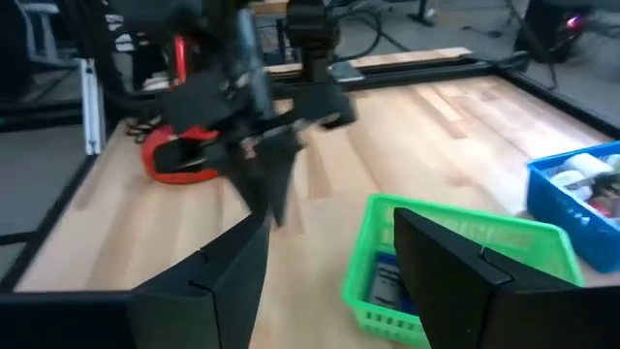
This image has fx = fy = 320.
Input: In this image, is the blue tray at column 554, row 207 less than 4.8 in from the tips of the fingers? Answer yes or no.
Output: No.
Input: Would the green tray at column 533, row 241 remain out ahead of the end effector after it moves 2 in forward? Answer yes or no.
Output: Yes.
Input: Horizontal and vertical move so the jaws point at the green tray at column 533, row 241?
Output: Right by 7 in, then down by 3 in.
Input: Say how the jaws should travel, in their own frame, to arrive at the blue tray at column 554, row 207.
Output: Right by 9 in, then down by 3 in, then forward by 7 in.
